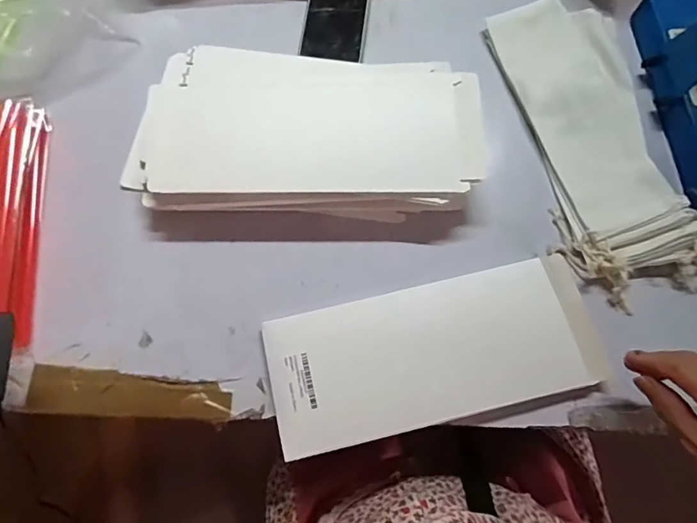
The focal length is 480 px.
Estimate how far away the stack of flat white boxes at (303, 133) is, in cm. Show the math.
Opposite edges: (133, 139), (486, 158)
Real size: about 38.4 cm
Apparent size = sqrt((486 - 133)^2 + (158 - 139)^2) = 354 px
Depth = focal length * real size / apparent size = 480 * 38.4 / 354 = 52.1 cm
